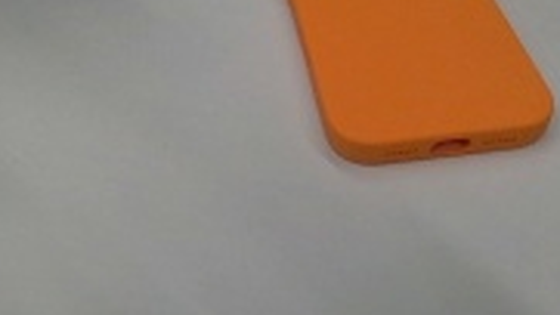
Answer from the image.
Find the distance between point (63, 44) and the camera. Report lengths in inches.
10.7 in, roughly.
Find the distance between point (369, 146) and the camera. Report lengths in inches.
8.6 in, roughly.
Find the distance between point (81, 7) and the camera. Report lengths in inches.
11.3 in, roughly.
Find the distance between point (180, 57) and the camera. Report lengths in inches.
10.4 in, roughly.
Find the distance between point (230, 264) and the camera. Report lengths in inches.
7.8 in, roughly.
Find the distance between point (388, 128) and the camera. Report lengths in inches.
8.7 in, roughly.
